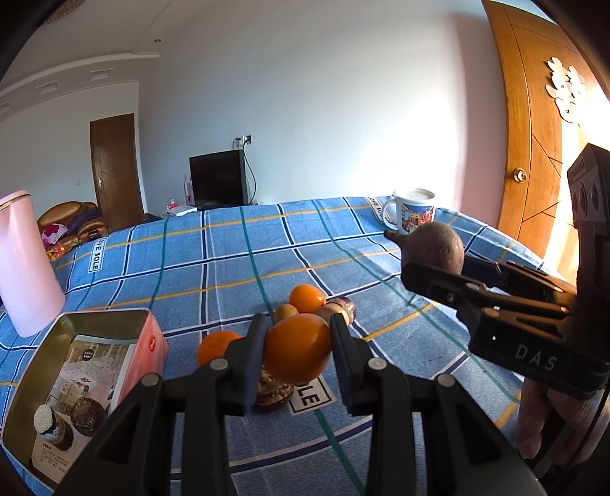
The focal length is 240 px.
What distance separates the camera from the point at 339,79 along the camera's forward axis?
40.72 inches

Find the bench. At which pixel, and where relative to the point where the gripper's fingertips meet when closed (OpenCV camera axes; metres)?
[213, 267], offset (-0.136, -0.025, 0.226)

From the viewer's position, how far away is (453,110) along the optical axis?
77.1 cm

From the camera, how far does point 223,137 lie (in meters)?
1.76

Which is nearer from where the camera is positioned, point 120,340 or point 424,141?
point 120,340

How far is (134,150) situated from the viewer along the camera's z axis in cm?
309.2

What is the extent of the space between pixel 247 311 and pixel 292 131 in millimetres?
1431

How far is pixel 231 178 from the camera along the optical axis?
5.280 feet

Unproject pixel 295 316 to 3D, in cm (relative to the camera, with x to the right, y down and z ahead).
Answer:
(-0.2, 2.8, 11.8)

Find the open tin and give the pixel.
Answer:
(76,377)

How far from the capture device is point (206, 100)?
5.625ft

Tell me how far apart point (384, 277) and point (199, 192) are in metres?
2.04

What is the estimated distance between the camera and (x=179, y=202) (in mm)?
2664

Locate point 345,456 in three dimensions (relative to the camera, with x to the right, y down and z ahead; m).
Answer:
(0.032, 0.131, 0.114)

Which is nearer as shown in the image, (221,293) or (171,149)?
(221,293)

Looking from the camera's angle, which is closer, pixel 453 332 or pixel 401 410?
pixel 401 410

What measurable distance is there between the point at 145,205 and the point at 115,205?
2.039 ft

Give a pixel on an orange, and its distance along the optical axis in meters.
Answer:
[297,348], 0.102 meters

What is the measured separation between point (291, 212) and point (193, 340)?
12.60 inches

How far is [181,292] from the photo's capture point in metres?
0.30
